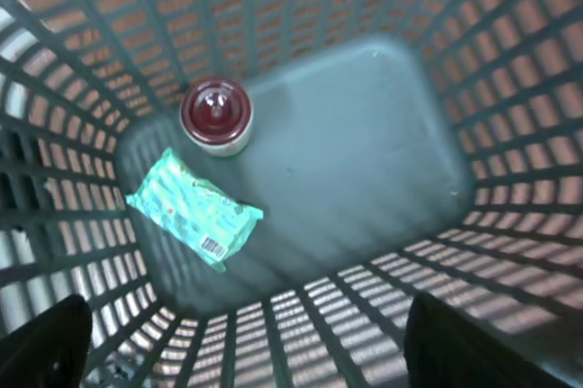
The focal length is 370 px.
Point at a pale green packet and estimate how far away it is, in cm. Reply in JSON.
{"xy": [177, 198], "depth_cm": 38.0}
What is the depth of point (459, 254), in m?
0.30
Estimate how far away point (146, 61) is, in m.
0.31
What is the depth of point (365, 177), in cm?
40.2
